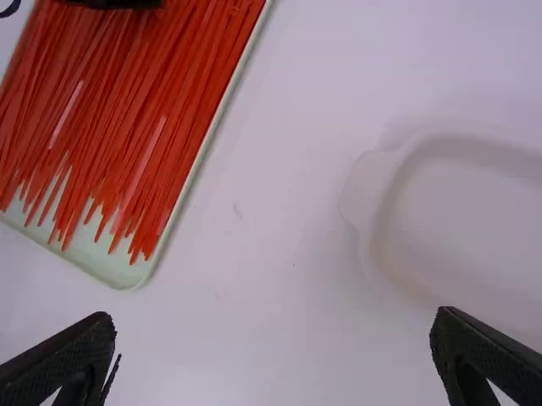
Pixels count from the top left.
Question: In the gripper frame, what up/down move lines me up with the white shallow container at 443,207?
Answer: 5 cm down

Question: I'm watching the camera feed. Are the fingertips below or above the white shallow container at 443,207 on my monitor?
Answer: below

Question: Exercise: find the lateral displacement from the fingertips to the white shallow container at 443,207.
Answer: 14 cm to the right

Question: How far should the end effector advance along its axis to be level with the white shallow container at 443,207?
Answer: 18 cm

